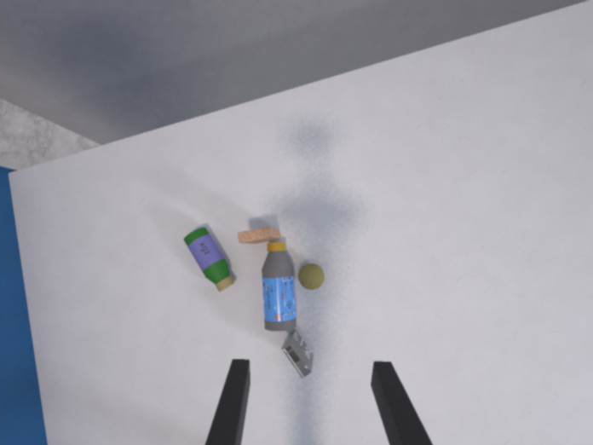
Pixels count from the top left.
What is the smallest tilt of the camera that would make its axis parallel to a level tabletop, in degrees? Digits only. 82
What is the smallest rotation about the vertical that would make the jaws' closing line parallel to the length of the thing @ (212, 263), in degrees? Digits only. 56
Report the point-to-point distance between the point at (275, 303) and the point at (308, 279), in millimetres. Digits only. 64
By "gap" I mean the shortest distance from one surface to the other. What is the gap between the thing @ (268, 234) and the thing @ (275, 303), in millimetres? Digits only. 5
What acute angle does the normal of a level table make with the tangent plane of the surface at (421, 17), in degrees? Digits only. 0
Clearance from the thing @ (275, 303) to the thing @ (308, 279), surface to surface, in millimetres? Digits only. 8
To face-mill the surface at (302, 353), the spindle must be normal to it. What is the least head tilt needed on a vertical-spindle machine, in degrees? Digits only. 89
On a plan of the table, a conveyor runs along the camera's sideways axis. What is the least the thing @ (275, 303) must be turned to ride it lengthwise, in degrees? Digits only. 86
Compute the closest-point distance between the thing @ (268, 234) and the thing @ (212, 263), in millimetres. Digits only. 53
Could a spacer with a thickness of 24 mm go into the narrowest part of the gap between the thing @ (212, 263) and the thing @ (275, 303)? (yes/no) Yes
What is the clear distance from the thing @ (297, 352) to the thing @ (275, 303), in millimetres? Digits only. 10
